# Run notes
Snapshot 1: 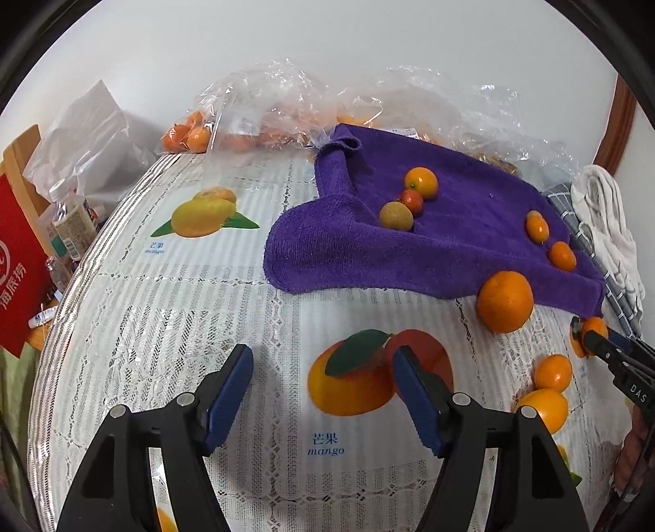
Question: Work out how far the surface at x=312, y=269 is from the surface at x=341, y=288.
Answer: I get 2.4 cm.

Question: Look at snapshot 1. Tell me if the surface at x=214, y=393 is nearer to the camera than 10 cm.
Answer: Yes

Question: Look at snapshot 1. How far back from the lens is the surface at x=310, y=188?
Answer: 22.1 cm or so.

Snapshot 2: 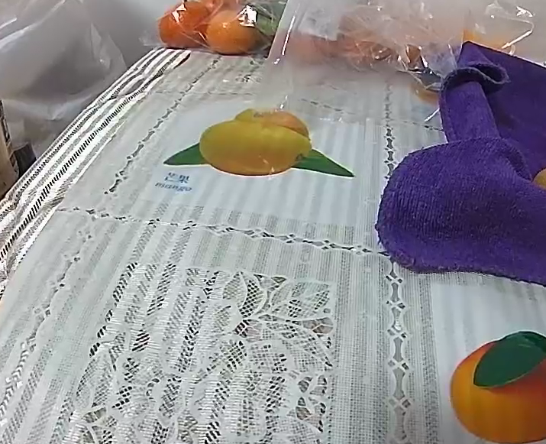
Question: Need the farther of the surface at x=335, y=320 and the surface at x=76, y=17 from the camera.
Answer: The farther one is the surface at x=76, y=17.

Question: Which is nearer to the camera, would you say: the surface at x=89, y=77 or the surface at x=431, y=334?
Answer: I'd say the surface at x=431, y=334.

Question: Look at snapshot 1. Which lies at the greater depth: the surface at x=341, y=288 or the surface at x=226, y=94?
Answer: The surface at x=226, y=94, by depth.

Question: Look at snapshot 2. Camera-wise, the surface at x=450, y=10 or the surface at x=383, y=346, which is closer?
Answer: The surface at x=383, y=346 is nearer.

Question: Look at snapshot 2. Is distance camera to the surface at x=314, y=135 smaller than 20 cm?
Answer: No

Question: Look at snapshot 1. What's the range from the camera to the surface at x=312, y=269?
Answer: 14.3 cm or so.

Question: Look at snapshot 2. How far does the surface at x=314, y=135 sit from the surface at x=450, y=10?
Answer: The distance is about 17.6 cm.

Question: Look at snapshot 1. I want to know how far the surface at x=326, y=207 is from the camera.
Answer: About 13.9 cm from the camera.

